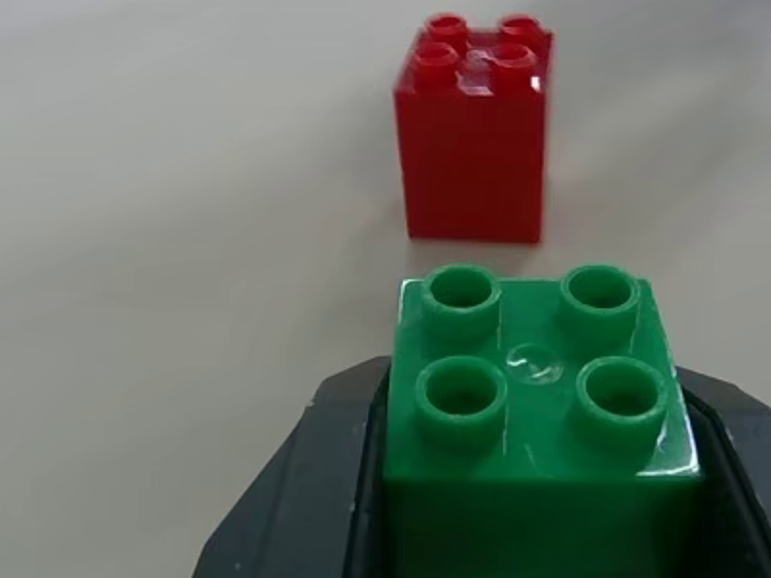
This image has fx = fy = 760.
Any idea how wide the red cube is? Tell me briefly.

Maybe 32 millimetres.

